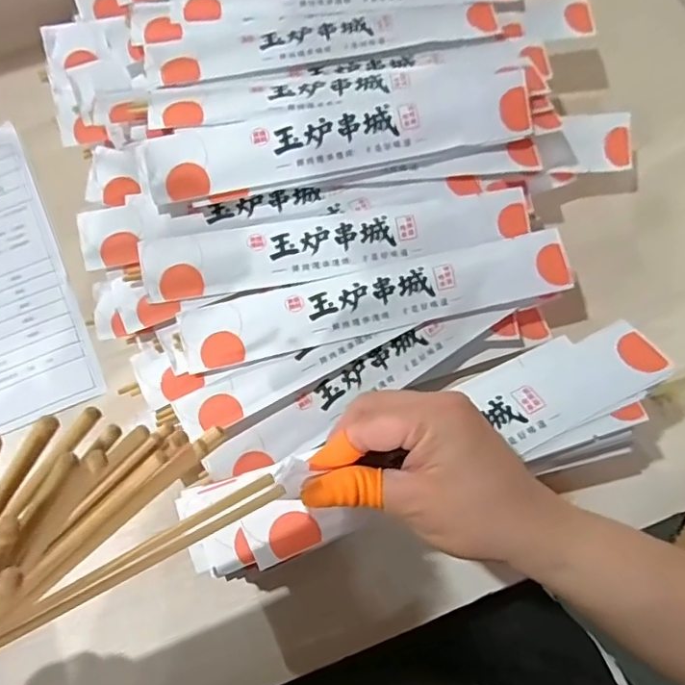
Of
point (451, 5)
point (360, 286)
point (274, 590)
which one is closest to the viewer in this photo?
point (274, 590)

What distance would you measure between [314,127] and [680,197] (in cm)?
34.3

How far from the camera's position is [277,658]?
35.3 centimetres

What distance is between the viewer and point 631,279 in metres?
0.519

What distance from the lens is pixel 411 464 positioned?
28.6 centimetres

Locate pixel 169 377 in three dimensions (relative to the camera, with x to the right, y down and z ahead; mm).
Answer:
(-123, 25, 385)

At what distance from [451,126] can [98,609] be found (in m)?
0.423

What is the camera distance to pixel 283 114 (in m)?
0.437

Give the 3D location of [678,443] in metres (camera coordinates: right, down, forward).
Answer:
(0.238, 0.076, 0.442)

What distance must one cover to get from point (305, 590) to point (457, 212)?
289 mm

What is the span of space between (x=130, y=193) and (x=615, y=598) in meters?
0.403

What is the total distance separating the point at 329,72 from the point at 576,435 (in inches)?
12.88

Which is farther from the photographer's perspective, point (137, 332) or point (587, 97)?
point (587, 97)

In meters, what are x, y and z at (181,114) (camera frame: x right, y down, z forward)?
(-0.124, -0.169, 0.436)

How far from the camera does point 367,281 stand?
16.40 inches

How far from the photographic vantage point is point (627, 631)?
0.280 meters

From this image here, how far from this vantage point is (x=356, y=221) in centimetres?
42.5

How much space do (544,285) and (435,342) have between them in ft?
0.285

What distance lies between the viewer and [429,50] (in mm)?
487

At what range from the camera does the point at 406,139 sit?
1.441 feet

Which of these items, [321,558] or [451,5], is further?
[451,5]

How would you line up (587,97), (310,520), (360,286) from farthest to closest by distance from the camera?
(587,97)
(360,286)
(310,520)

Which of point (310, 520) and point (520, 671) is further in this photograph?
point (520, 671)
